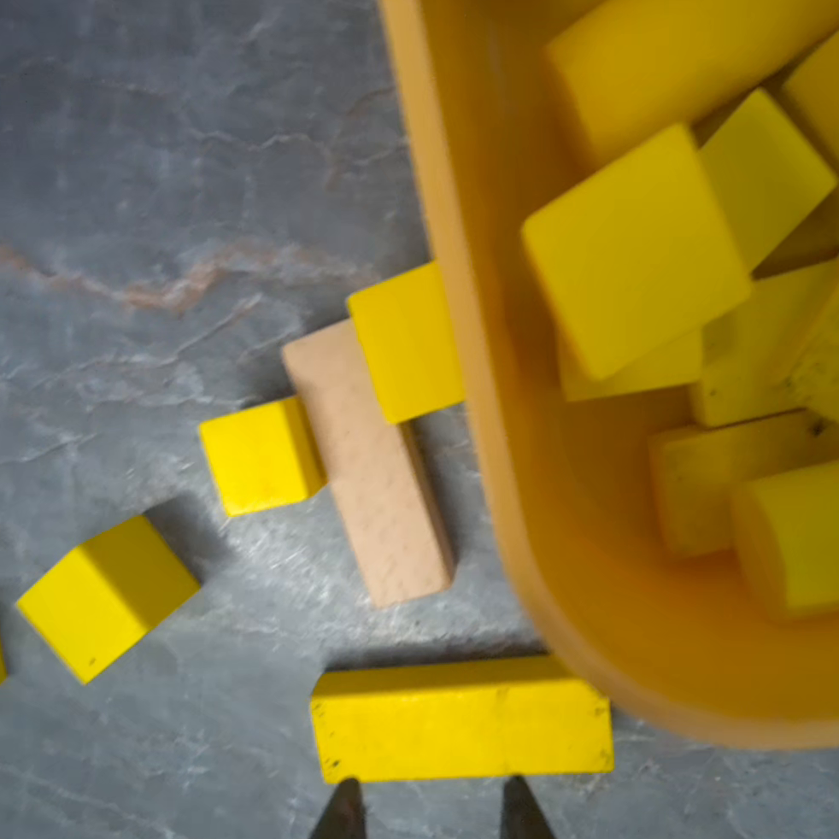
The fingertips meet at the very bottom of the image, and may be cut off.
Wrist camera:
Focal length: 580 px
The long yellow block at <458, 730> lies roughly 82 mm from the fingertips.
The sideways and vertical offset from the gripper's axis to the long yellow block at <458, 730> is 9 mm right and 51 mm down.
